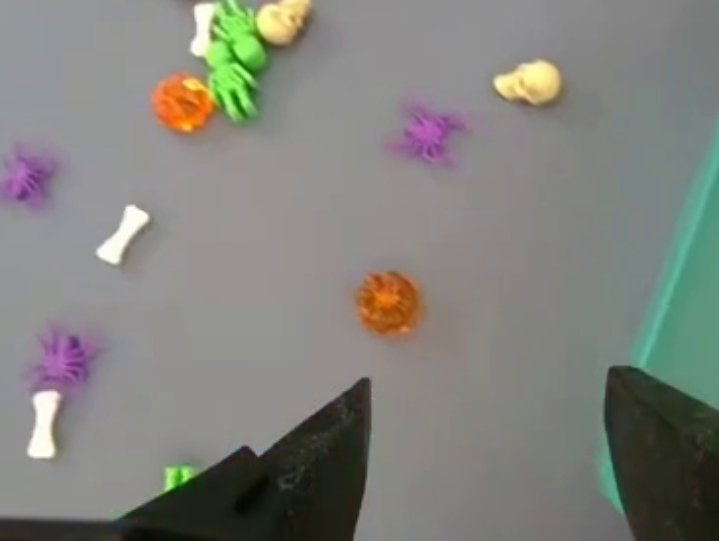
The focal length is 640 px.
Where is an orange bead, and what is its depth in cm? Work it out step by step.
Location: (179, 97)
Opposite edges: (162, 81), (203, 123)
Size in the image = √((203 − 162)² + (123 − 81)²) = 59 px
True size ≈ 2.5 cm
Depth = focal length × true size / size in the image = 640 × 2.5 / 59 = 27.1 cm
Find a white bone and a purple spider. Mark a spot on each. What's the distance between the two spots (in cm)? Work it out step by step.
White bone: at (136, 219), depth ≈ 25.8 cm
Purple spider: at (423, 136), depth ≈ 25.4 cm
Offset across the image ≈ 12.1 cm
Depth offset = 25.8 − 25.4 = 0.4 cm
Total distance = √(offset across the image² + depth offset²) = √(12.1² + 0.4²) = 12.1 cm
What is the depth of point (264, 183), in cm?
26.0
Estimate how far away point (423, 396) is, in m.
0.23
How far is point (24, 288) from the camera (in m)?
0.26
